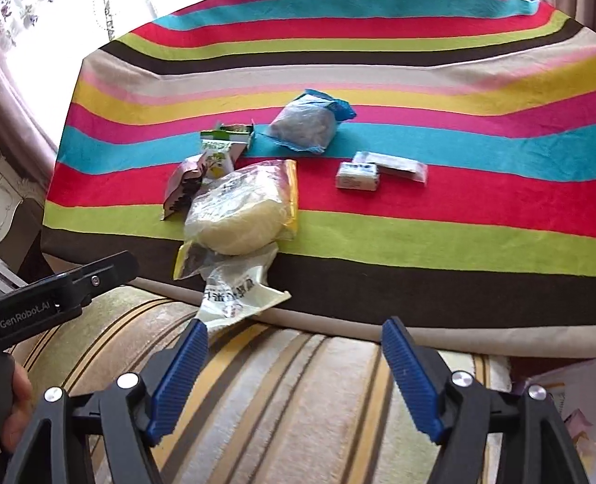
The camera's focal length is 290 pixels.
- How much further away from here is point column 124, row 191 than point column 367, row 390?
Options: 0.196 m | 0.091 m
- 0.196 m
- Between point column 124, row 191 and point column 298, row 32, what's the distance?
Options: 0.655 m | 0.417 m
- 0.417 m
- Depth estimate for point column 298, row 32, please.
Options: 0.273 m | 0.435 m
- 0.435 m
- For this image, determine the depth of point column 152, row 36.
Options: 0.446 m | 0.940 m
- 0.446 m
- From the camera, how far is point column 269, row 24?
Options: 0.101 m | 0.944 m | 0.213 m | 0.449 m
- 0.449 m
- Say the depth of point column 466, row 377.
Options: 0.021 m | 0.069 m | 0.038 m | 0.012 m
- 0.069 m
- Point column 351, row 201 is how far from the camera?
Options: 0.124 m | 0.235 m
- 0.235 m
